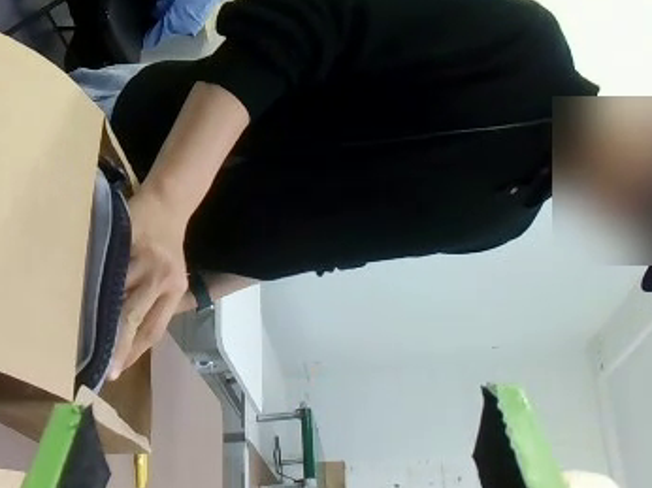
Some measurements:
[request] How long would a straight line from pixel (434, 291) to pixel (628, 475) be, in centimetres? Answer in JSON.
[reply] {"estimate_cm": 166.7}
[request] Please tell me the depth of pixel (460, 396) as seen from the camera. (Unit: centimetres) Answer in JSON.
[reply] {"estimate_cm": 386.1}
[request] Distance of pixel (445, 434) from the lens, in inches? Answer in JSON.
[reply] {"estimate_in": 146.2}
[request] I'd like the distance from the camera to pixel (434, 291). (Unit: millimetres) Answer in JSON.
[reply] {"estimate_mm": 3587}
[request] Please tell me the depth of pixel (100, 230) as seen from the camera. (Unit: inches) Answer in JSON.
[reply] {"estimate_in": 20.4}
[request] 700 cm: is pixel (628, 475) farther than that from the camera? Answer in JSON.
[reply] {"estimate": false}
